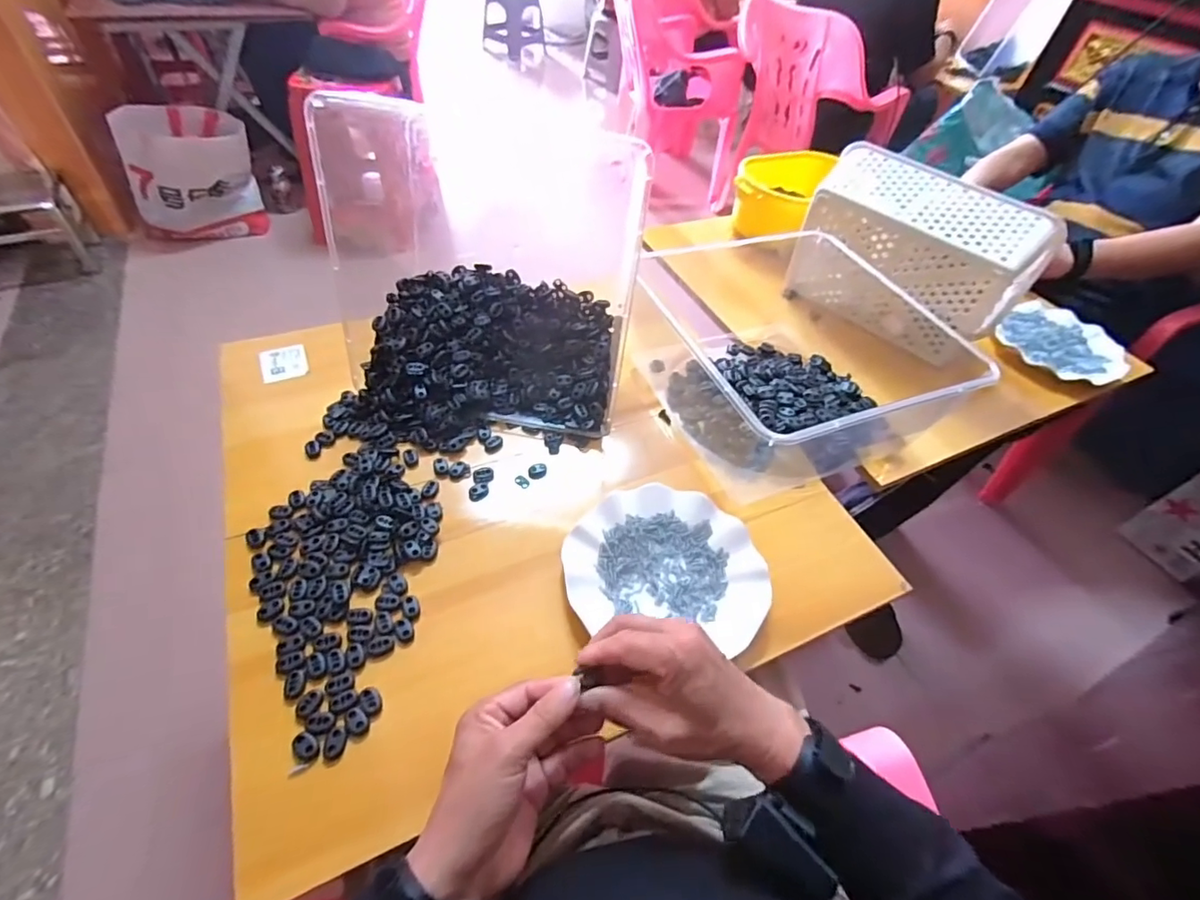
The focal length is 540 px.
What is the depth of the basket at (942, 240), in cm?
75.2
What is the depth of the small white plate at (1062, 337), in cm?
80.3
